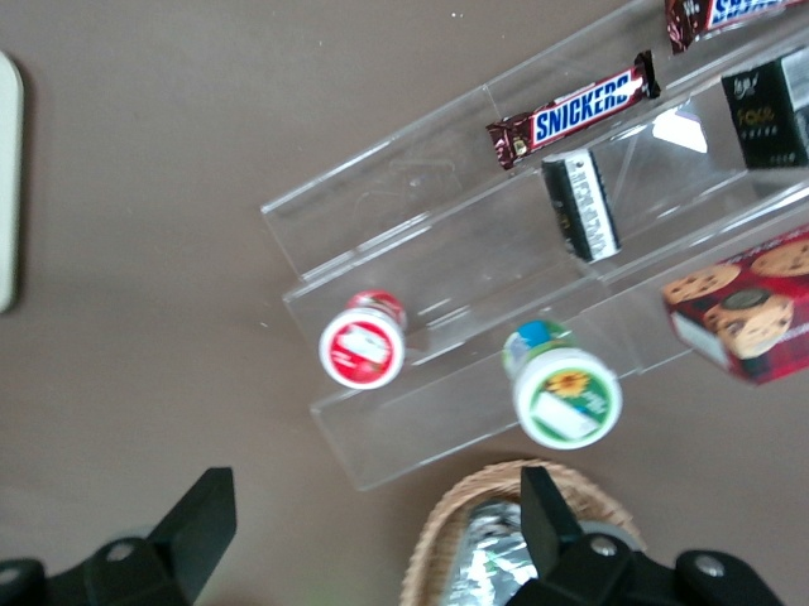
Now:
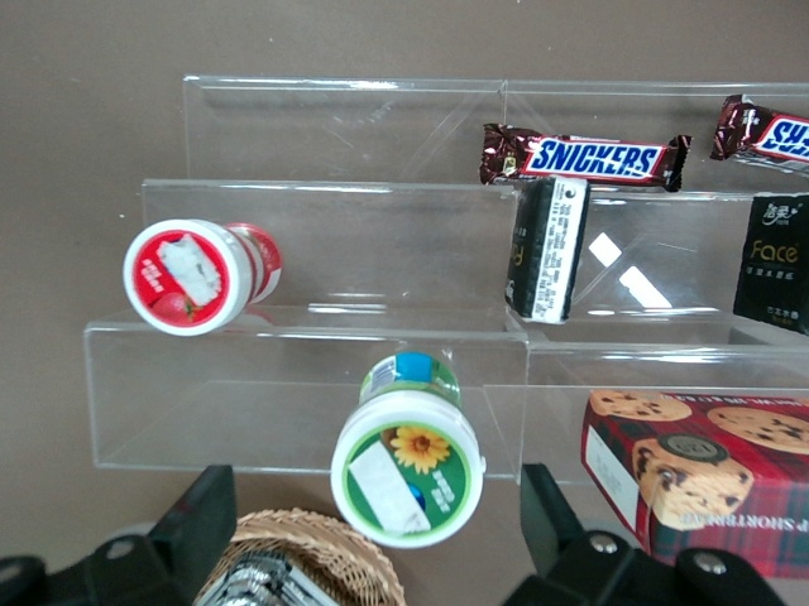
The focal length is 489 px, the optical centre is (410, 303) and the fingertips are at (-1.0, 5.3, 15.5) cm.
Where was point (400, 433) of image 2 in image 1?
[552, 381]
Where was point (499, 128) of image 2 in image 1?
[498, 124]
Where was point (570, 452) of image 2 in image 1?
[667, 334]
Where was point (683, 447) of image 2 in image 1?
[738, 302]
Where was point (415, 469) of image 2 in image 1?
[571, 396]
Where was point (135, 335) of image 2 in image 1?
[348, 399]
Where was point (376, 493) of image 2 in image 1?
[556, 420]
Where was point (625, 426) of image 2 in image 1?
[694, 304]
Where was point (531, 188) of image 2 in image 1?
[548, 168]
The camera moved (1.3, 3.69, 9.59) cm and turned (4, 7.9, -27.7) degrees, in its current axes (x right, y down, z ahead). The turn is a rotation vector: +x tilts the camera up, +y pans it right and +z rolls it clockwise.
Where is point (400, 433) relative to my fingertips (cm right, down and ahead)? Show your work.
Match in image 1: (552, 381)
Lens distortion: small, but the point shifts too little to triangulate reliably
Depth ≈ 17.1 cm
Right of the camera = (x − centre x) × depth / focal length = (400 − 410) × 17.1 / 489 = -0.3 cm
Down from the camera = (y − centre y) × depth / focal length = (433 − 303) × 17.1 / 489 = 4.5 cm
Offset = (right, down, depth) − fingertips = (-0.3, 4.5, 17.1) − (-1.0, 5.3, 15.5) = (0.7, -0.8, 1.6) cm
Between the fingers? no
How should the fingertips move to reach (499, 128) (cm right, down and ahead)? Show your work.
Match in image 1: (498, 124)
Lens distortion: small
With the camera's turn undone = (498, 124) rotated by (-4, -7.9, 27.7) degrees = (493, 207)
Disparity in y = 207 − 128 = 79 px
Pixels from centre = 207 − 303 = -96 px
Depth = (focal length × move down − pixels from centre × move ahead) / disparity = (489 × 3.69 − (-96) × 9.59) / 79 = (1804.41 − (-920.64)) / 79 = 2725.05 / 79 = 34.5 cm
Right of the camera ≈ 6.3 cm
Down from the camera ≈ -12.5 cm
Offset = (right, down, depth) − fingertips = (6.3, -12.5, 34.5) − (-1.0, 5.3, 15.5) = (7.3, -17.8, 19.0) cm
Between the fingers? no
